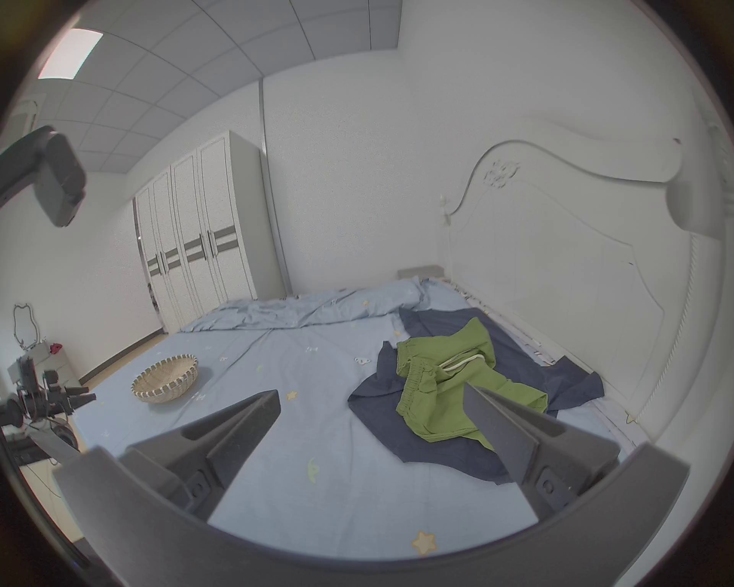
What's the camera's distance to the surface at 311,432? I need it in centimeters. 36.5cm
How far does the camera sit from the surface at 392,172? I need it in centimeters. 166.2cm
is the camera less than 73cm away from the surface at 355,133 nope
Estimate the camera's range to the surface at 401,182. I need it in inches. 66.4in
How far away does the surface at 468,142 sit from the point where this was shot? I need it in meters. 0.683m
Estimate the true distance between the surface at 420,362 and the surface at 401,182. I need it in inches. 69.0in
